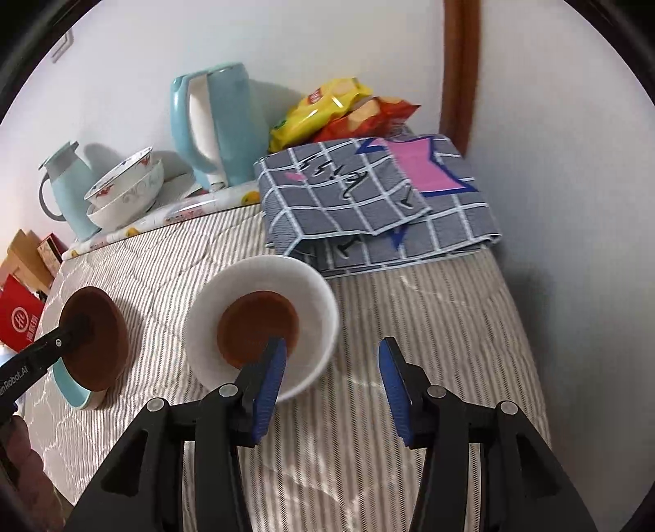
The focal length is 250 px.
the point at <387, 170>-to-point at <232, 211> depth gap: 7.0 centimetres
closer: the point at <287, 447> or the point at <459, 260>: the point at <287, 447>
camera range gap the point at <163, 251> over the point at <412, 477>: 17.2 centimetres
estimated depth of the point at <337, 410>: 18.7 centimetres
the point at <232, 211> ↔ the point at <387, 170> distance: 22.7 centimetres
